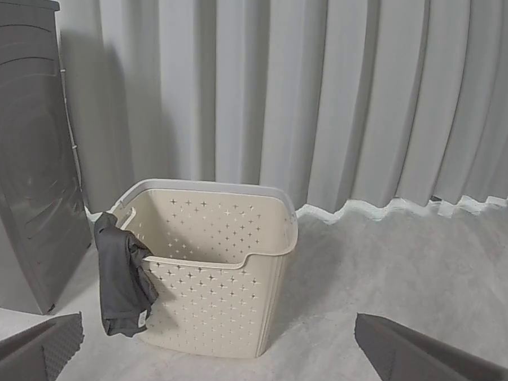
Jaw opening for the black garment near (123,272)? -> It's about 9.2 centimetres across.
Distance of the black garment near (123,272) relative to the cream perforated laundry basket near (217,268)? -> 17.1 centimetres or so.
